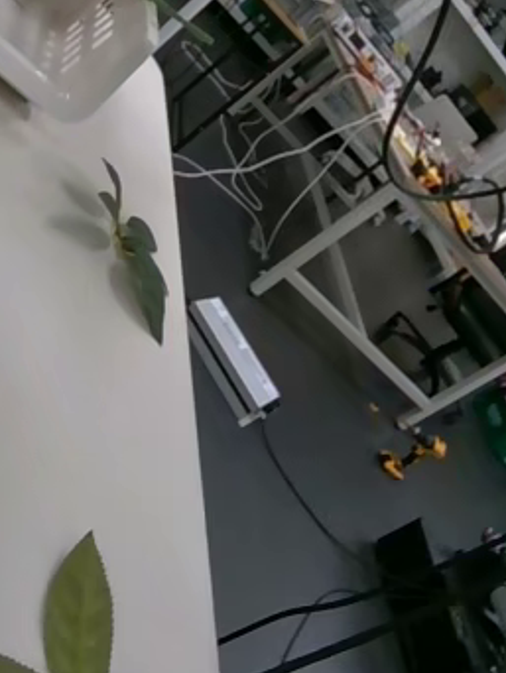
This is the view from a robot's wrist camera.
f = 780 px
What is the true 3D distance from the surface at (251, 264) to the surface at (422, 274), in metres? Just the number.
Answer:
2.4
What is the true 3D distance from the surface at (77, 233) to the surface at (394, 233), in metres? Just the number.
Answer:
4.8
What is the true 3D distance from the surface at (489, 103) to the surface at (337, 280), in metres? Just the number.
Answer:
2.4
